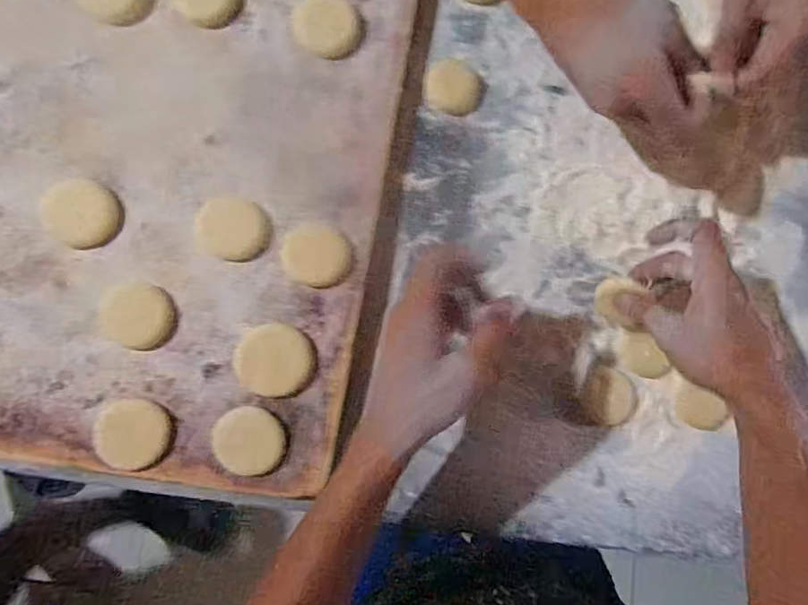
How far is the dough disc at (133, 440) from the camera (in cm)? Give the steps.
Edge pixels: (90, 435), (174, 435)
True size ≈ 6.3 cm
Size in the image = 174 - 90 = 84 px
Focal length ≈ 530 px
Depth = focal length · true size / size in the image = 530 · 6.3 / 84 = 39.8 cm
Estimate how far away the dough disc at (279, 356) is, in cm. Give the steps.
Edge pixels: (232, 361), (317, 361)
True size ≈ 6.6 cm
Size in the image = 317 - 232 = 85 px
Depth = focal length · true size / size in the image = 530 · 6.6 / 85 = 41.2 cm
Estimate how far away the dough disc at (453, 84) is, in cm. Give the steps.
Edge pixels: (423, 88), (484, 88)
True size ≈ 5.3 cm
Size in the image = 484 - 423 = 61 px
Depth = focal length · true size / size in the image = 530 · 5.3 / 61 = 46.0 cm
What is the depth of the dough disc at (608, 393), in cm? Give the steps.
Edge pixels: (608, 366), (608, 428)
True size ≈ 5.2 cm
Size in the image = 428 - 366 = 62 px
Depth = focal length · true size / size in the image = 530 · 5.2 / 62 = 44.5 cm
